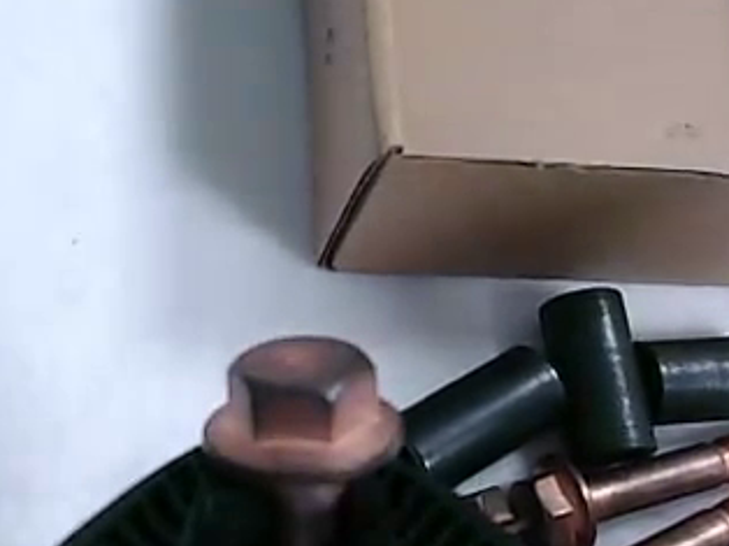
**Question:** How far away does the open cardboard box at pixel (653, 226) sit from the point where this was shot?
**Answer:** around 21.3 centimeters

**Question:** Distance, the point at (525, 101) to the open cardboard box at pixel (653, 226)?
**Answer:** around 4.9 centimeters

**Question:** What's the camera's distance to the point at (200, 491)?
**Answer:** around 11.5 centimeters

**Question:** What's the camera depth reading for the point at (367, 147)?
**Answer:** around 18.6 centimeters

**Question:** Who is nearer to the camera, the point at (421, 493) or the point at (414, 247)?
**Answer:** the point at (421, 493)

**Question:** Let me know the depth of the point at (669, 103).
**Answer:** around 25.6 centimeters

